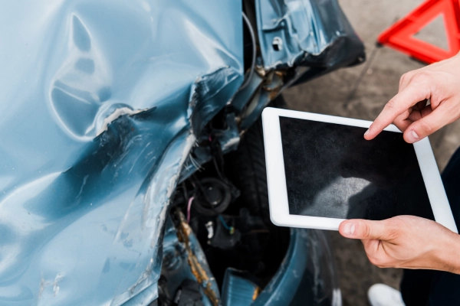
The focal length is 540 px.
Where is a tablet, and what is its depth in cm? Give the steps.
Pixel: (346, 172)
Edges: (265, 155), (445, 192)
Size in pixels = sqrt((445 - 265)^2 + (192 - 155)^2) = 184 px
Actual size ≈ 23.5 cm
Depth = focal length * actual size / size in pixels = 540 * 23.5 / 184 = 69.0 cm
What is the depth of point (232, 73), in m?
0.735
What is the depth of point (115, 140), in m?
0.672
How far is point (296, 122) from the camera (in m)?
0.703
